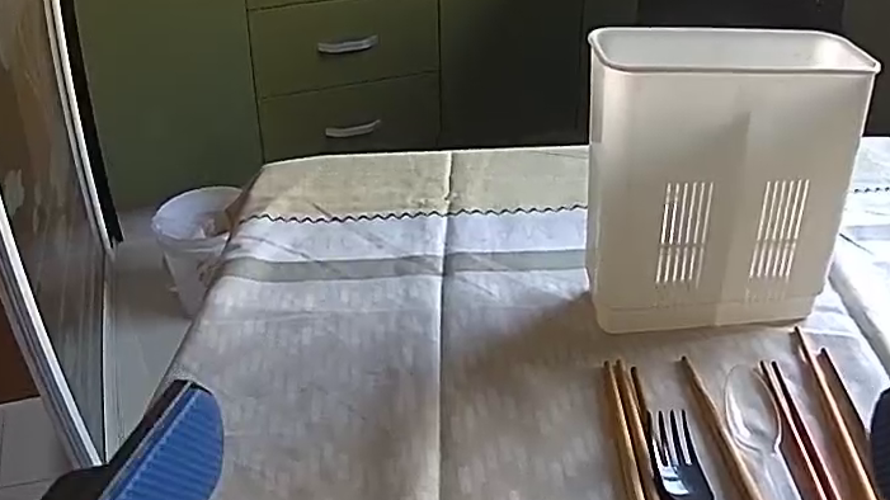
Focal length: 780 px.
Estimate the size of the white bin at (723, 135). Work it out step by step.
Real span ≈ 16.7 cm
Opposite edges: (730, 324), (734, 30)
Apparent span = √((734 - 730)² + (324 - 30)²) = 294 px
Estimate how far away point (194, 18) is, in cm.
163.4
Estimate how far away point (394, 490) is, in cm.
32.7
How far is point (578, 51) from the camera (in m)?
2.149
